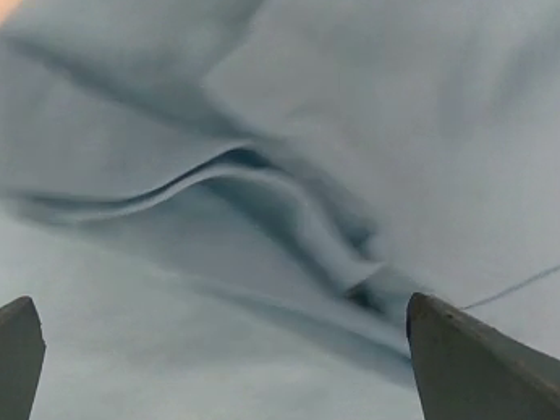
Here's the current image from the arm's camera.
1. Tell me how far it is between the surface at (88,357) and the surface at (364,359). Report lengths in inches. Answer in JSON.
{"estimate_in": 3.8}
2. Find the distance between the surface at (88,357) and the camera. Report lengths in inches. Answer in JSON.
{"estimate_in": 8.5}
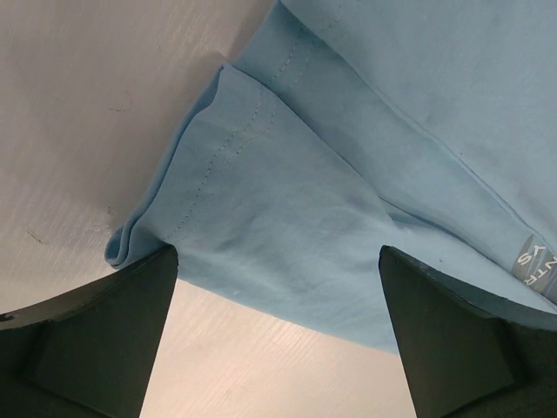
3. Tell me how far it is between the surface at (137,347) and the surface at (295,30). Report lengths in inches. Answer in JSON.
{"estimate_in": 4.6}
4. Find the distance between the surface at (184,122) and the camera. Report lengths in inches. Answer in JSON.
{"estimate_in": 4.6}
